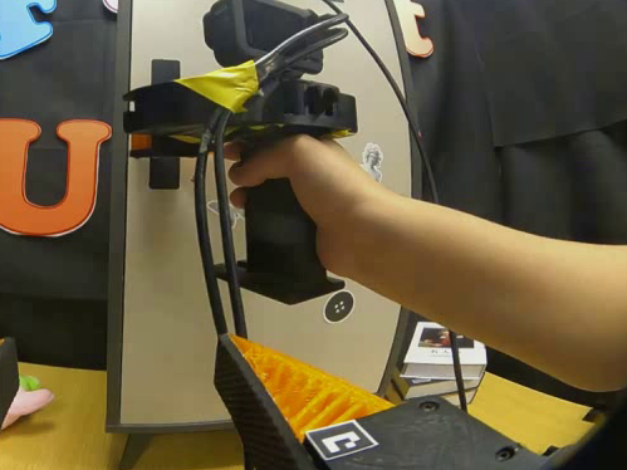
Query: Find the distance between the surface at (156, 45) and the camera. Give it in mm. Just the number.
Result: 371
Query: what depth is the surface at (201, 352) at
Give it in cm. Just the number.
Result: 43.8
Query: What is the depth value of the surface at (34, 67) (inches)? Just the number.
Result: 26.7
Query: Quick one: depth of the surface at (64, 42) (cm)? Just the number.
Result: 70.2
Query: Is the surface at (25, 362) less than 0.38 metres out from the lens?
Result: No
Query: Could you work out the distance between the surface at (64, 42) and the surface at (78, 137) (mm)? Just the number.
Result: 287
